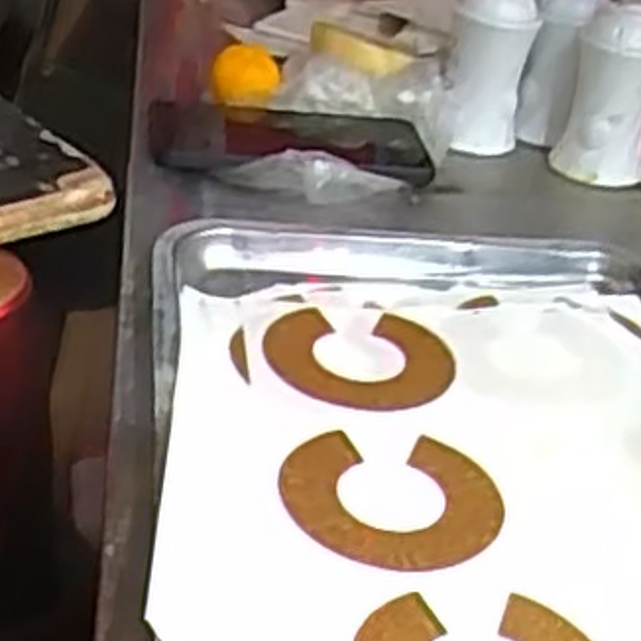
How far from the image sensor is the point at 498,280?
616 millimetres

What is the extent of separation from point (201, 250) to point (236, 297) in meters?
0.033

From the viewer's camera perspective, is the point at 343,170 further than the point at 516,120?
No

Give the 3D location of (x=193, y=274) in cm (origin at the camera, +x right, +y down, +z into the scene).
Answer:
(-5.9, -2.1, 57.5)

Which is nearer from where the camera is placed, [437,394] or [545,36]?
[437,394]

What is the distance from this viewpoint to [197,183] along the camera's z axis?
2.290 feet

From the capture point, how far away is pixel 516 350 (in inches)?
22.28

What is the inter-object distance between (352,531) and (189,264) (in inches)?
7.37

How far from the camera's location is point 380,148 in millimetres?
797

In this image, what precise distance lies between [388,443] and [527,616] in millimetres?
104

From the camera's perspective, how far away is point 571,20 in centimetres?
79.9

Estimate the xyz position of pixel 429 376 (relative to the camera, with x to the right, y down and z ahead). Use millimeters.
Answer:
(48, 25, 538)

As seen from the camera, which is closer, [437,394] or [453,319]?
[437,394]

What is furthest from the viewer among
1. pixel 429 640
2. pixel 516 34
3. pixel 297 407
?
pixel 516 34

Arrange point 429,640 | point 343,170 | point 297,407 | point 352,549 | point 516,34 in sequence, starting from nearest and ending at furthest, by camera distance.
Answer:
point 429,640
point 352,549
point 297,407
point 343,170
point 516,34

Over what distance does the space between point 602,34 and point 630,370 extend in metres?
0.284

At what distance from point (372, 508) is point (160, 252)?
190 millimetres

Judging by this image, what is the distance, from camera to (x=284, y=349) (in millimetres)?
542

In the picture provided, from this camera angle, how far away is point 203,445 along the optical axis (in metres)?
0.459

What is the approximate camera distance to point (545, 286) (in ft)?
2.015

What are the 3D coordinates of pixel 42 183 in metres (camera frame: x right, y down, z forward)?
(-0.107, -0.052, 0.477)

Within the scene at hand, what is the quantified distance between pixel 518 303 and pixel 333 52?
28.0cm

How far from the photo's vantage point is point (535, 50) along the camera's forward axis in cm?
80.1
